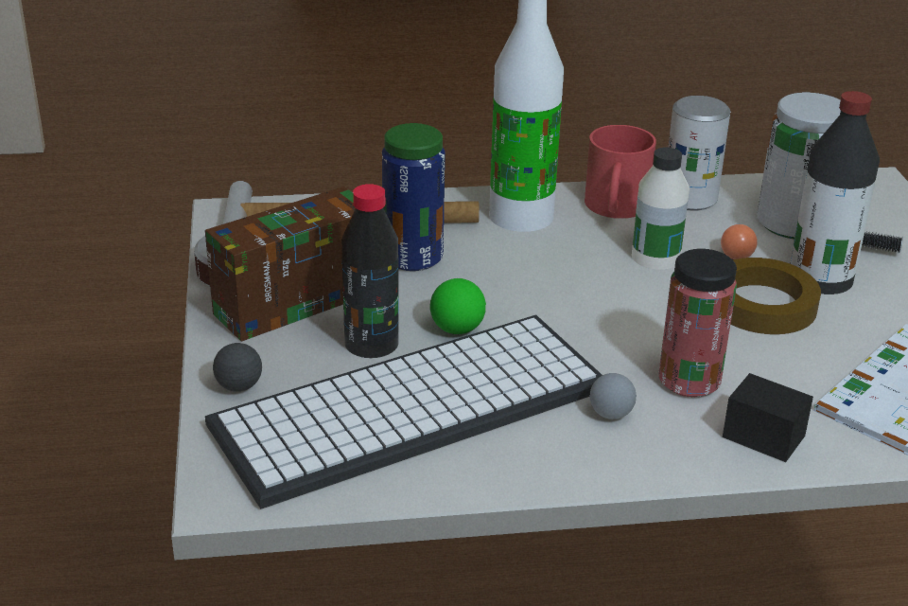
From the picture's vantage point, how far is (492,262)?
1470 mm

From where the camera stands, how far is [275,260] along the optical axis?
1311 millimetres

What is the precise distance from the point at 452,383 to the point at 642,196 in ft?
1.089

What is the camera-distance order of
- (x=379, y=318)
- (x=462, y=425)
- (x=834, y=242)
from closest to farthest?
(x=462, y=425) < (x=379, y=318) < (x=834, y=242)

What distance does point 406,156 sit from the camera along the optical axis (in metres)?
1.374

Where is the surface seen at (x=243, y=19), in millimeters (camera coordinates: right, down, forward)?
(-619, -833, 3907)

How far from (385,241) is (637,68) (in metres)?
2.538

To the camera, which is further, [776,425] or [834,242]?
[834,242]

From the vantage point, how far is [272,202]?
157.7cm

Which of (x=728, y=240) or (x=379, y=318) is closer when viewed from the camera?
(x=379, y=318)

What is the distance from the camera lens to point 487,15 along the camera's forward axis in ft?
13.027

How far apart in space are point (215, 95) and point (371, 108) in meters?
0.414

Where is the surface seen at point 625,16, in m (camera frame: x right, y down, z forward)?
(0.515, -0.858, 3.986)

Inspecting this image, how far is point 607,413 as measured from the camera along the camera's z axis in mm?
1219

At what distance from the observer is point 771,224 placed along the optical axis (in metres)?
1.528

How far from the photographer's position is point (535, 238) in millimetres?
1518

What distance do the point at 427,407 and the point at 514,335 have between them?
0.148 m
